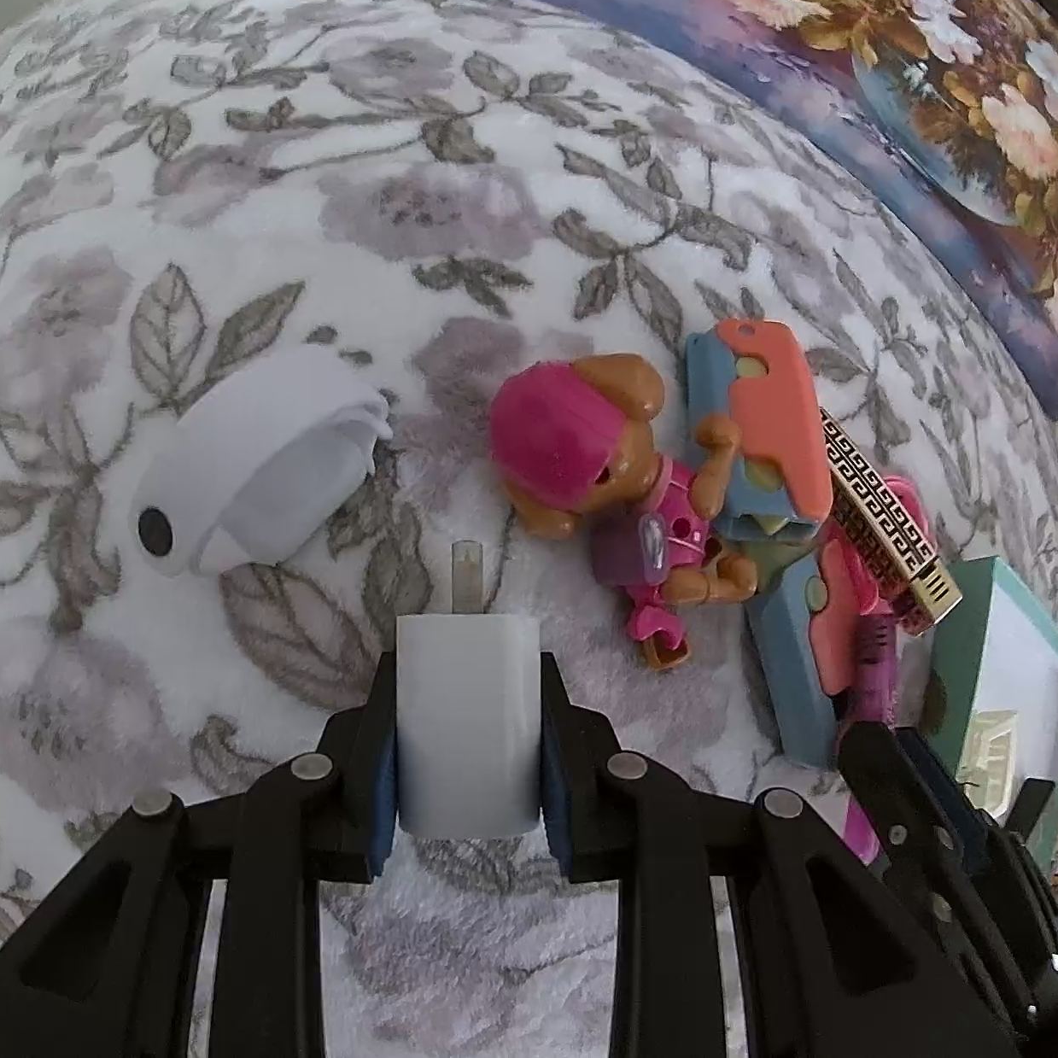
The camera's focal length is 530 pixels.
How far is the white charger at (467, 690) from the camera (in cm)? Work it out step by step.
Actual size ≈ 2.6 cm
Opposite edges: (397, 691), (539, 689)
Size in pixels = √((539 − 397)² + (691 − 689)²) = 142 px
Depth = focal length × actual size ÷ size in pixels = 530 × 2.6 ÷ 142 = 9.7 cm
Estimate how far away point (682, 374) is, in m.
0.155
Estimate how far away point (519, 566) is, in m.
0.135
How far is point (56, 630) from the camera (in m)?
0.112
